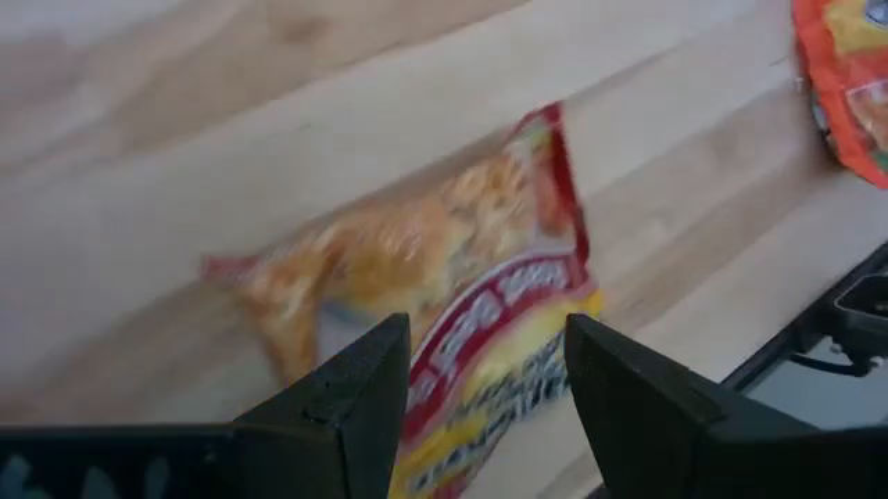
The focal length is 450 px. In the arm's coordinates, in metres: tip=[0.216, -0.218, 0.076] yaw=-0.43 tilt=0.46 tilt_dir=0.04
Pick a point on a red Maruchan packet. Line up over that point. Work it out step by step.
Red Maruchan packet: pixel (464, 254)
Spot straight below the gripper: (391, 274)
Gap right in the picture ≈ 0.032 m
Gap up in the picture ≈ 0.006 m
Picture right, in the arm's axes = (cos(yaw), sin(yaw)) = (cos(-0.43), sin(-0.43)) = (0.909, -0.417)
Picture up, in the arm's axes = (-sin(yaw), cos(yaw)) = (0.417, 0.909)
Move = gap right × picture right + gap up × picture up = 0.032 × (0.909, -0.417) + 0.006 × (0.417, 0.909) = (0.032, -0.008) m
New position = tip + move = (0.216, -0.218) + (0.032, -0.008) = (0.248, -0.226) m
Length of the move = √(0.032² + (-0.008)²) = 0.033 m
Lined up already (within 0.02 m)? 0.033 ≥ 0.02, so no
